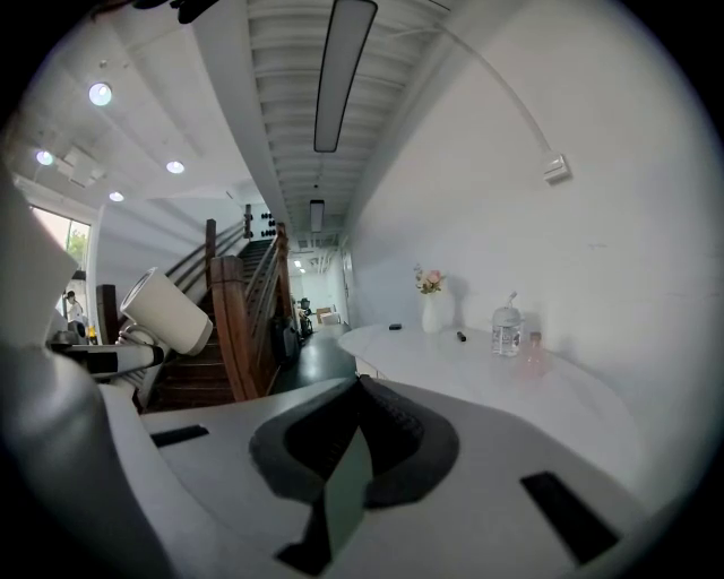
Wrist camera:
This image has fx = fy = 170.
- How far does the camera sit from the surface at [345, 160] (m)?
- 1.78 metres
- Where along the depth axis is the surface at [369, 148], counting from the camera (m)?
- 1.62 metres
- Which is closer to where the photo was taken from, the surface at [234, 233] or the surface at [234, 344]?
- the surface at [234, 344]
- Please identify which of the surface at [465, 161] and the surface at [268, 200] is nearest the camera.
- the surface at [465, 161]
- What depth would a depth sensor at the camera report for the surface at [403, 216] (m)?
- 1.27 metres
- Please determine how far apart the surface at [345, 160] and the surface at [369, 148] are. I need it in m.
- 0.33 metres
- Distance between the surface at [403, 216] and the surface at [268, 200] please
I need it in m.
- 1.92 metres
